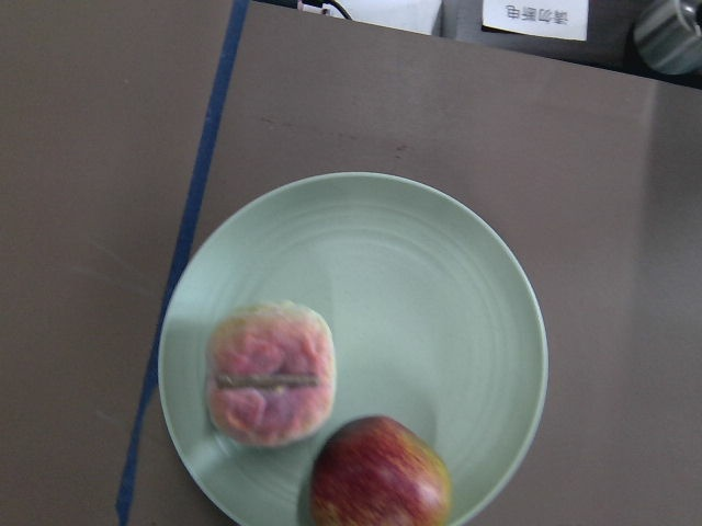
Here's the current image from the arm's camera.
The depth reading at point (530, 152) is 13 inches.
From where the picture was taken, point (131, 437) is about 13 inches away.
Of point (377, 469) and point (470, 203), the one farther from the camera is point (470, 203).
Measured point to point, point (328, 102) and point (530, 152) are 5 inches apart.
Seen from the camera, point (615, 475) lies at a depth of 13 inches.
